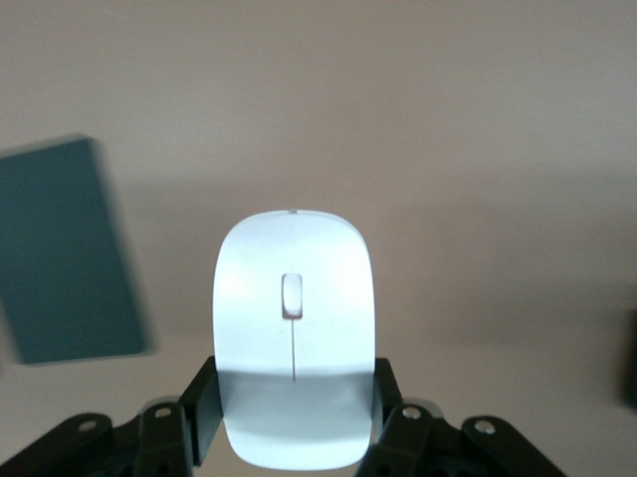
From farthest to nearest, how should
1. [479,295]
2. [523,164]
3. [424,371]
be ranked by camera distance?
[424,371], [479,295], [523,164]

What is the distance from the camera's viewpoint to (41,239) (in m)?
0.355

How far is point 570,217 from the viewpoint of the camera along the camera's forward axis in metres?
0.283

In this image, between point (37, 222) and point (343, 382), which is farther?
point (37, 222)

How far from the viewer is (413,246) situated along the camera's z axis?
1.003 feet

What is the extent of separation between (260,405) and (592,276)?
271 mm

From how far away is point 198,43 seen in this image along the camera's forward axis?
0.978 ft

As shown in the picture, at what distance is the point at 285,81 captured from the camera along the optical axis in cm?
29.4

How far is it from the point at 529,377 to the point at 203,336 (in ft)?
0.923

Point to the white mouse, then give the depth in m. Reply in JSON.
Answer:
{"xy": [295, 332], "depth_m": 0.142}

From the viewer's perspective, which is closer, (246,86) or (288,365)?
(288,365)

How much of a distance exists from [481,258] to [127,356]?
333mm

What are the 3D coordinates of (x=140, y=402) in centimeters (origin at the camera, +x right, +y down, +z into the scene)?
(-17.9, 15.9, 37.9)

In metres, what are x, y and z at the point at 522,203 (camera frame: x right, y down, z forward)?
(0.150, -0.030, 0.286)

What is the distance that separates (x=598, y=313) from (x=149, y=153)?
0.382 m

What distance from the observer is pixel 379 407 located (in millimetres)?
128

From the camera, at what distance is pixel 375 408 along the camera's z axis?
5.49 inches

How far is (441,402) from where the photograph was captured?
1.082 feet
